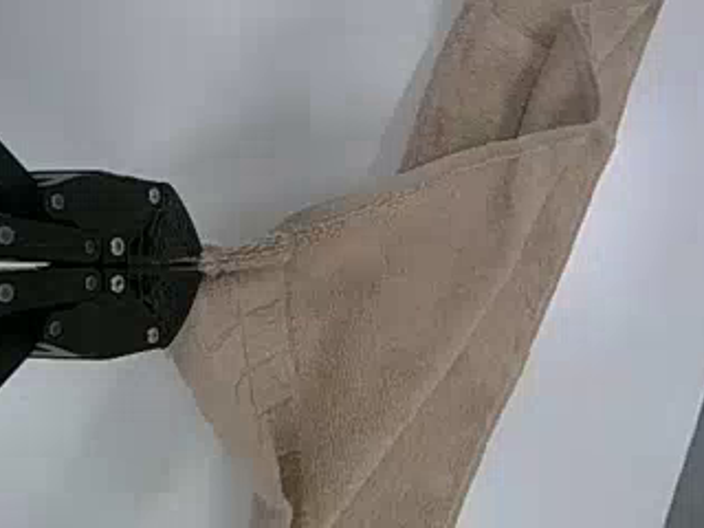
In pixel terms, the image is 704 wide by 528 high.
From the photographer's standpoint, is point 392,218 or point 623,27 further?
point 623,27

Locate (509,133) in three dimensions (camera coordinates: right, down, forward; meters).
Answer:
(0.106, -0.088, 0.318)

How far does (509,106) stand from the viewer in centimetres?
31.9

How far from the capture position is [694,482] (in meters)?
1.59

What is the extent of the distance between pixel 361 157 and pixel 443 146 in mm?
53

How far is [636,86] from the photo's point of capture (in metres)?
0.39

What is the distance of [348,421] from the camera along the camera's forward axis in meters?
0.27

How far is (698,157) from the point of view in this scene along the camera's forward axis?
0.41 m

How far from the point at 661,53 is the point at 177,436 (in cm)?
47.7

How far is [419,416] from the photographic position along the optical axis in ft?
0.96

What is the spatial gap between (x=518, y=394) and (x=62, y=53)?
33.6cm

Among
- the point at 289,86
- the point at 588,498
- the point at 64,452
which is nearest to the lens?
the point at 64,452

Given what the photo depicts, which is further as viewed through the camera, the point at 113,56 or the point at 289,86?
the point at 289,86

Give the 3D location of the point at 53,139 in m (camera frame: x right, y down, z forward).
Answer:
(-0.143, -0.060, 0.231)

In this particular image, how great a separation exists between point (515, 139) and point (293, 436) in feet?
0.74

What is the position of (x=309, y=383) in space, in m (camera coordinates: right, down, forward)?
(-0.023, 0.066, 0.265)

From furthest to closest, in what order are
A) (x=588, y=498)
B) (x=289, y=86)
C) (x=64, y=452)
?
(x=588, y=498)
(x=289, y=86)
(x=64, y=452)

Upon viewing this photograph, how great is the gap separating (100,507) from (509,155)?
29.9cm

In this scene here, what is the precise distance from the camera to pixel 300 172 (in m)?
0.28

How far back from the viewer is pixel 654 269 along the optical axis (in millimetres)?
386

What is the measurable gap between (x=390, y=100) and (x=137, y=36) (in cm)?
14.5

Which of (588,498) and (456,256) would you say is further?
(588,498)

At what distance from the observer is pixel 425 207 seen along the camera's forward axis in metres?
0.28
